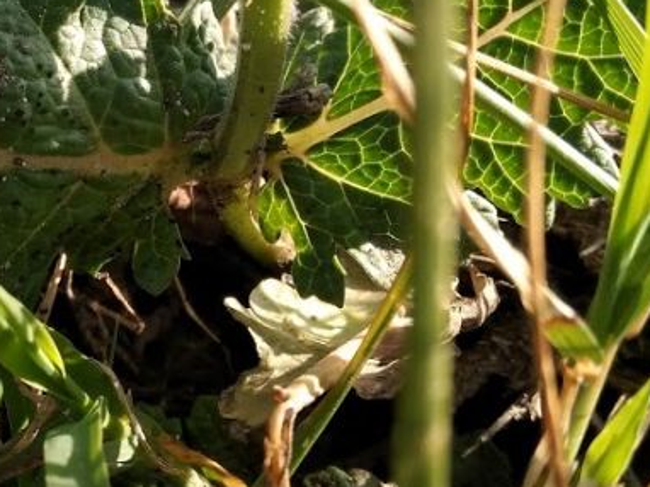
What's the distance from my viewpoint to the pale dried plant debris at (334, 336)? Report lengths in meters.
Approximately 0.344 m.

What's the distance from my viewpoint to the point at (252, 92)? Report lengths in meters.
Approximately 0.333 m.

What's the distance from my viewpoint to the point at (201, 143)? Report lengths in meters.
Approximately 0.343 m.

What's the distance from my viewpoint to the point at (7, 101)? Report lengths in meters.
Approximately 0.335 m.

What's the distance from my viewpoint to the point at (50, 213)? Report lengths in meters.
Approximately 0.341 m.

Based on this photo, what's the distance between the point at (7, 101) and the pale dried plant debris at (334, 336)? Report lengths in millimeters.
Approximately 59 mm.

